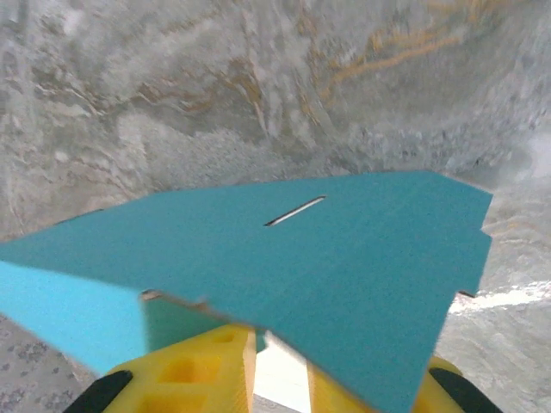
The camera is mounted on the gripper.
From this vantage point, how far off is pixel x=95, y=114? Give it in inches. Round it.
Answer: around 12 inches
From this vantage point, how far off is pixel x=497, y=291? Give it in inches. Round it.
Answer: around 6 inches
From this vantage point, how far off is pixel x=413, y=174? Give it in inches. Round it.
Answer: around 6 inches
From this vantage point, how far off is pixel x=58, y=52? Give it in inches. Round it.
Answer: around 12 inches
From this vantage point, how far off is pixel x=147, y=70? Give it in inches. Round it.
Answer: around 10 inches
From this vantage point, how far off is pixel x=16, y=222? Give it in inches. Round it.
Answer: around 23 inches
